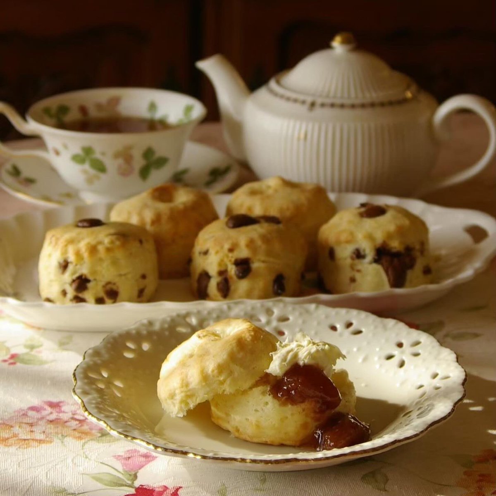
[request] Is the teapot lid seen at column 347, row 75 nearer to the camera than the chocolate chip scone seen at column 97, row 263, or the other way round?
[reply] The chocolate chip scone is in front.
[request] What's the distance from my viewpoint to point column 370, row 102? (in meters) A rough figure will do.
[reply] 0.84 m, roughly.
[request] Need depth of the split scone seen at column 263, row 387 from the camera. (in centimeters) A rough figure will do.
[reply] Somewhere near 53 cm.
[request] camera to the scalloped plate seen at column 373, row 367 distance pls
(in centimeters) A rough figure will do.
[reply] Approximately 59 cm.
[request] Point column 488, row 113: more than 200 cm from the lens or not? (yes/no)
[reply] No.
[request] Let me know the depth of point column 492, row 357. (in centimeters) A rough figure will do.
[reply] That's 64 cm.
